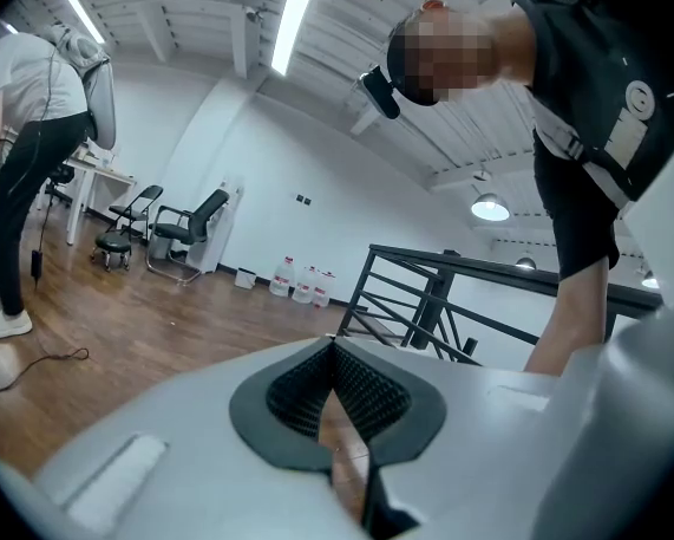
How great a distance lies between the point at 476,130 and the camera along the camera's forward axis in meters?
1.603

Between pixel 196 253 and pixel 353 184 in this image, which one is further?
pixel 353 184

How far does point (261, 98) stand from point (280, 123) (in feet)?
1.682

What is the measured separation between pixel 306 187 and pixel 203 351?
2.247 metres

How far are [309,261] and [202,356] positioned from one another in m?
1.925

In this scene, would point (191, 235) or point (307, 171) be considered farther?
point (307, 171)

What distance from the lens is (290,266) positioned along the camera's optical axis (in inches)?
89.82

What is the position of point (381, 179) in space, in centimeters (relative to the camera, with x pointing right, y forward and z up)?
(75.6, 269.0, 149.8)

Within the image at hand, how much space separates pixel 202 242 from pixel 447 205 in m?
4.363

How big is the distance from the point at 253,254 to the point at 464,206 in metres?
4.504

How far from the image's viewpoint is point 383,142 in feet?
8.328

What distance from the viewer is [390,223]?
290.5 cm

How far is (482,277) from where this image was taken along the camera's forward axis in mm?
635

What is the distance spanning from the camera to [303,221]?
2417 millimetres

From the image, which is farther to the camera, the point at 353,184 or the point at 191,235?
the point at 353,184

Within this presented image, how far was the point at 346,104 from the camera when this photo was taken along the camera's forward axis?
1.998 metres

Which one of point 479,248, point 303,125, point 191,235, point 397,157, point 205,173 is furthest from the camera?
point 479,248

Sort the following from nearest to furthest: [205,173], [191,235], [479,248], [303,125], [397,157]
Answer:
[191,235], [205,173], [303,125], [397,157], [479,248]

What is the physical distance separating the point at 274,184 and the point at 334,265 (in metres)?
1.454

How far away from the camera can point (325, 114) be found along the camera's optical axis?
2090 mm

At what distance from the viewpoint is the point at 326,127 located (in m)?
2.194

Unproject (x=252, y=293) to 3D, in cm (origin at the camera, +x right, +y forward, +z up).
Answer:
(-96.9, 191.5, -28.2)

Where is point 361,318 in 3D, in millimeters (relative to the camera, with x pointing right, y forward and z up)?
(182, 1291, -357)
